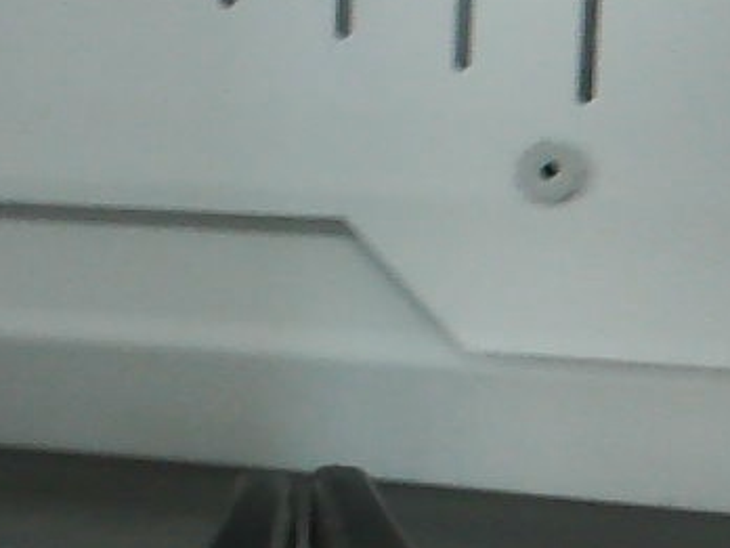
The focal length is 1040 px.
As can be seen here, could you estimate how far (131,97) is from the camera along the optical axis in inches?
35.50

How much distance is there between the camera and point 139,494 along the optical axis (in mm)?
851

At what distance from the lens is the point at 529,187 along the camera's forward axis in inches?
34.08

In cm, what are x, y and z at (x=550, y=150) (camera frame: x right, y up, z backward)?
(15.1, 10.1, -86.2)

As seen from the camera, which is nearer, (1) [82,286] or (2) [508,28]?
(2) [508,28]

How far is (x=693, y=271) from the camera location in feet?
2.811

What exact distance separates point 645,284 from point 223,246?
358 millimetres

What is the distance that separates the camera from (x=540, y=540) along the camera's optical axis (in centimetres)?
80.0

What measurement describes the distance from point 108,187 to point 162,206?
2.07 inches

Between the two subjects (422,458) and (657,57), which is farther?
(422,458)

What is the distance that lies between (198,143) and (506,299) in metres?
0.295

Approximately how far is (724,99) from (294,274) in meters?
0.376

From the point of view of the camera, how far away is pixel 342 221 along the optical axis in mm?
890

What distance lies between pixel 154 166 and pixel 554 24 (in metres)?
0.356

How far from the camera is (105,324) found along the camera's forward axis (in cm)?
94.5

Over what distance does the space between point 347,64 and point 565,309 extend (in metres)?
0.273

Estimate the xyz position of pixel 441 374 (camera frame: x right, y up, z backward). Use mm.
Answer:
(67, -87, -909)

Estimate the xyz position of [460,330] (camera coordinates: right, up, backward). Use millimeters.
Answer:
(81, -48, -885)

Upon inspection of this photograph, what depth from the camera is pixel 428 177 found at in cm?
87.6

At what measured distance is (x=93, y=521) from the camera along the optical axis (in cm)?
78.8

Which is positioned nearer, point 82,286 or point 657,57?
point 657,57
